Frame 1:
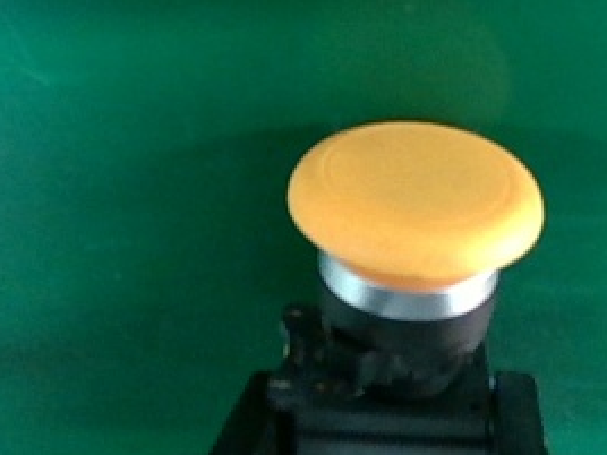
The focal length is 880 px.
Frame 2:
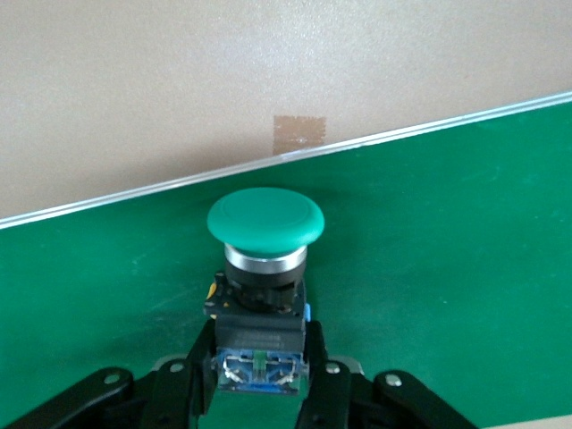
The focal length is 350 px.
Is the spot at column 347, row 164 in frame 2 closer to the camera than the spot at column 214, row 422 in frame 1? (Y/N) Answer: Y
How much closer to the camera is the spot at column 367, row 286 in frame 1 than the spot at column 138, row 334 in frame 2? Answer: 27 mm
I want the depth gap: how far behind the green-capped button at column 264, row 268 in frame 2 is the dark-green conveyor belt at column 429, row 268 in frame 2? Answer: 32 mm
